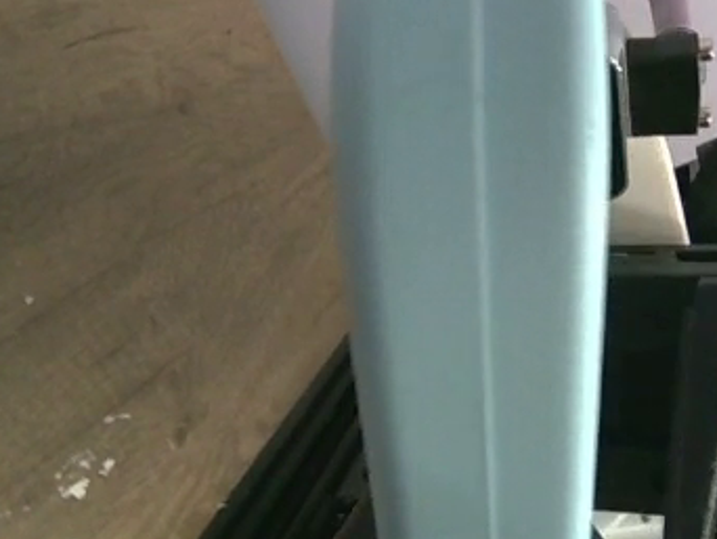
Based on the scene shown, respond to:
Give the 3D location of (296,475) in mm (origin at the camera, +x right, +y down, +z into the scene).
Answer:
(-36, 125, 513)

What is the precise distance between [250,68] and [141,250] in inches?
8.64

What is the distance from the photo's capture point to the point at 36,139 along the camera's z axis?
1.398 feet

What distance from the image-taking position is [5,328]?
375 millimetres

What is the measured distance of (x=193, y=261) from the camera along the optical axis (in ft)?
1.63

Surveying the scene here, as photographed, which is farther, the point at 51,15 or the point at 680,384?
the point at 51,15

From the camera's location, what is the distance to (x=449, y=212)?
49 mm

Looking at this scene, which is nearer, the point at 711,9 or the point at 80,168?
the point at 80,168

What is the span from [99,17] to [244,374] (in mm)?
227

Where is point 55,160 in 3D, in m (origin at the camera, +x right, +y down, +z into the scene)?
(-0.151, -0.055, 0.432)

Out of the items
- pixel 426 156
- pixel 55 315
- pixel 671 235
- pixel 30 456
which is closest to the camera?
pixel 426 156

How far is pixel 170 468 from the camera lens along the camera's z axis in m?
0.43

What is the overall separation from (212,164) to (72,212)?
13.2 cm

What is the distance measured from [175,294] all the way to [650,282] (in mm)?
334

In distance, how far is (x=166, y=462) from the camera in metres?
0.43

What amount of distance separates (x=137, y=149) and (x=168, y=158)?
0.085ft

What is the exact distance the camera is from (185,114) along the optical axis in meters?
0.54

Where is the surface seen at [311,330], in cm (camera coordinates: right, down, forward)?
(-3.1, 4.2, 58.1)

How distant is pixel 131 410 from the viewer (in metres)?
0.42

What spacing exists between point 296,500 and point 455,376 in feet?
1.55

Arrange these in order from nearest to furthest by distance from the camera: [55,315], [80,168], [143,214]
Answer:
1. [55,315]
2. [80,168]
3. [143,214]

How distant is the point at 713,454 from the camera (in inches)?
5.98

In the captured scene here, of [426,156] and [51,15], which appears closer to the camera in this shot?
[426,156]
